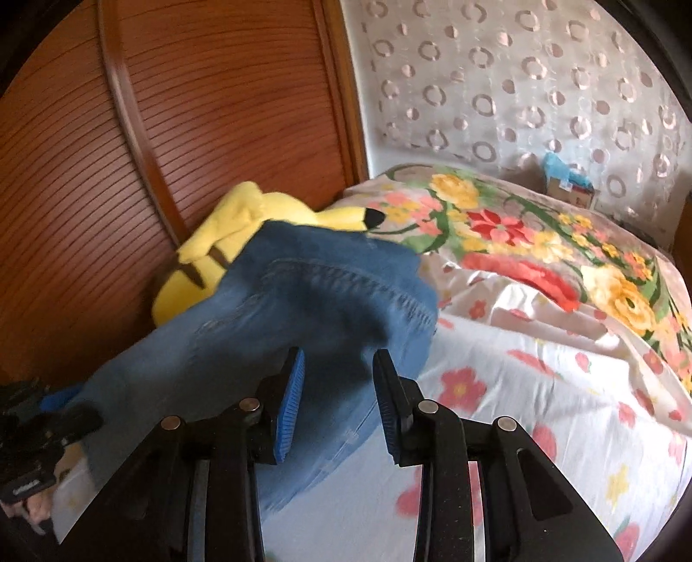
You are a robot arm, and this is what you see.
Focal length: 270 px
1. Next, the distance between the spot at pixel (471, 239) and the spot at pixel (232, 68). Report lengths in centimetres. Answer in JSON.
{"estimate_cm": 81.2}
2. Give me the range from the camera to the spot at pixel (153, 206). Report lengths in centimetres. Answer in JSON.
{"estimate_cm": 51.1}
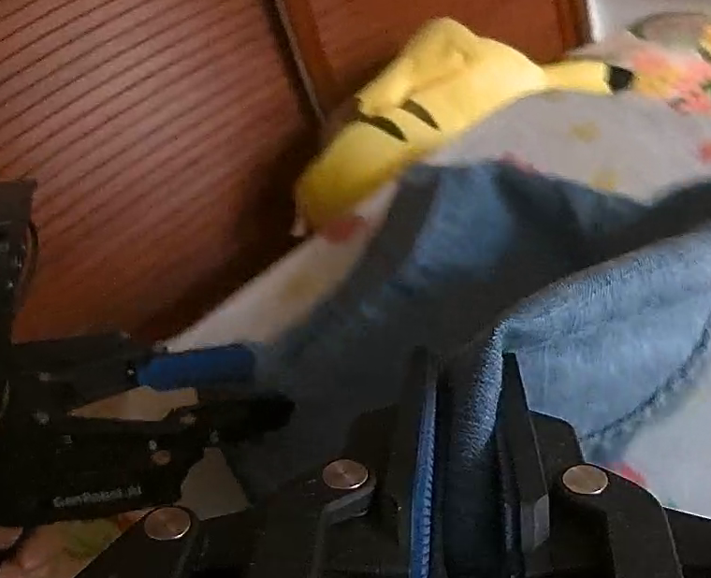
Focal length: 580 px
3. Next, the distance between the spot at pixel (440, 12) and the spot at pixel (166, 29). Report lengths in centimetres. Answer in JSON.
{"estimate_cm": 50.3}
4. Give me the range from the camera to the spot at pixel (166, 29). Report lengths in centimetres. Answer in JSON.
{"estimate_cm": 73.2}
